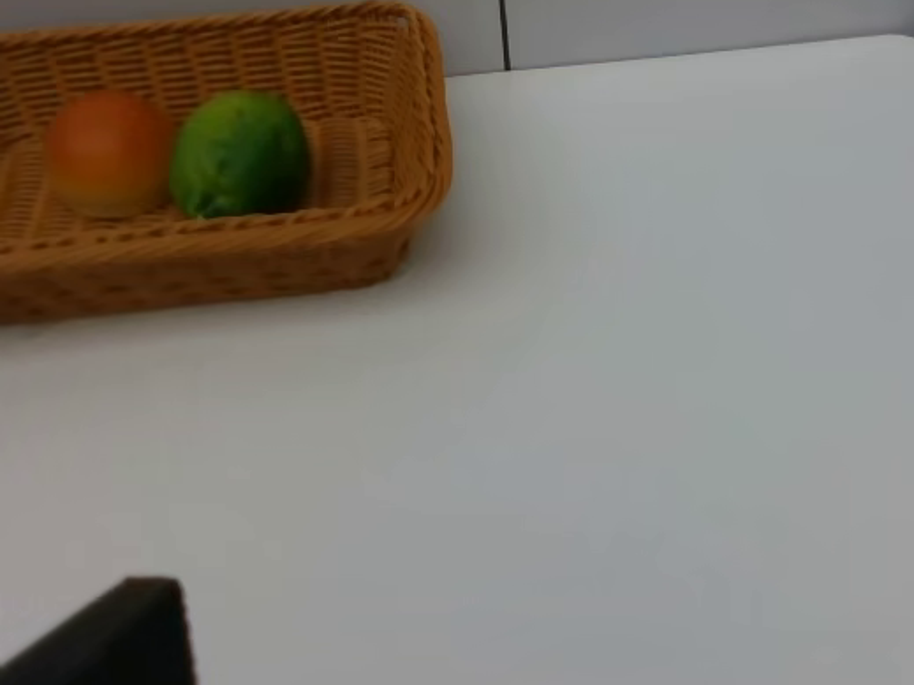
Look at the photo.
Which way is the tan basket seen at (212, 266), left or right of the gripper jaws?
Left.
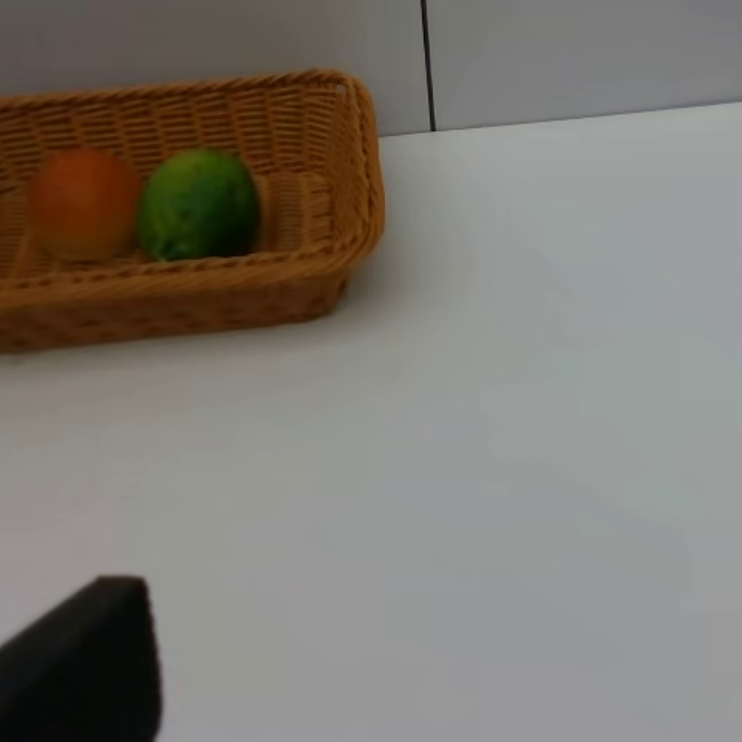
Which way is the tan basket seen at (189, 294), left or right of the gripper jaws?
Left.
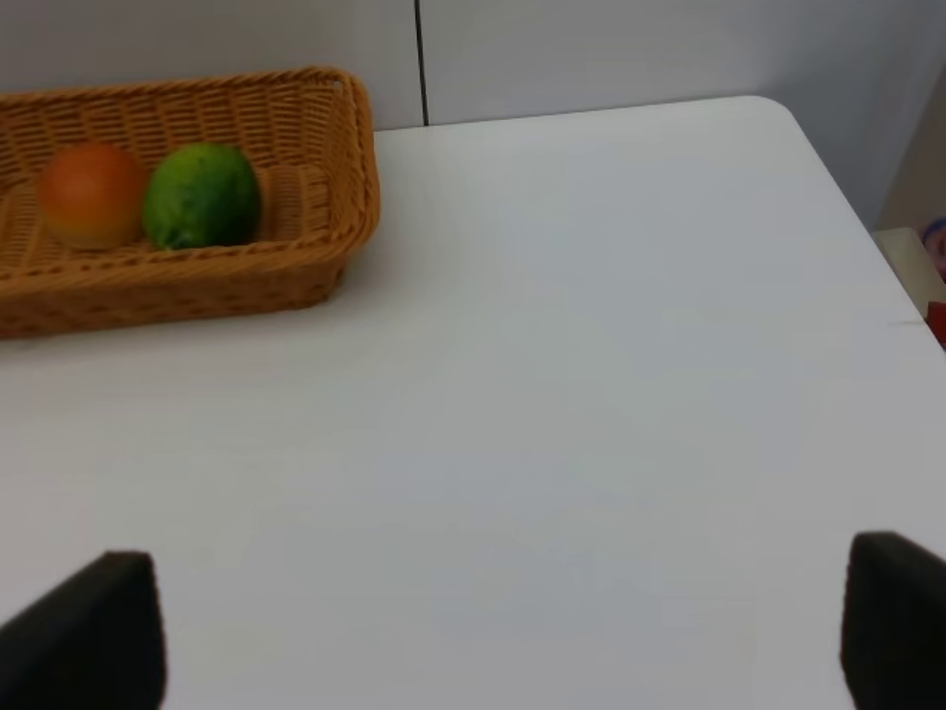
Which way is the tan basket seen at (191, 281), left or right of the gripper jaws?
Left.
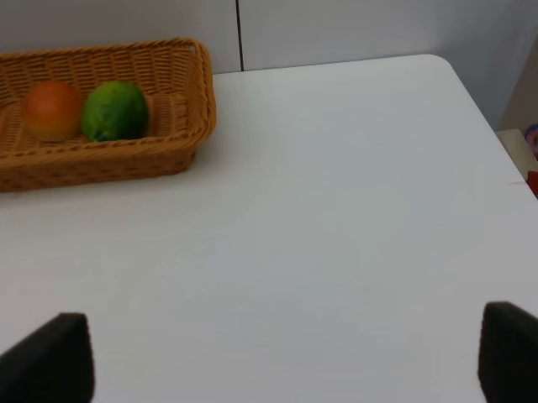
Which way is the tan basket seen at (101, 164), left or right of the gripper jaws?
Left.
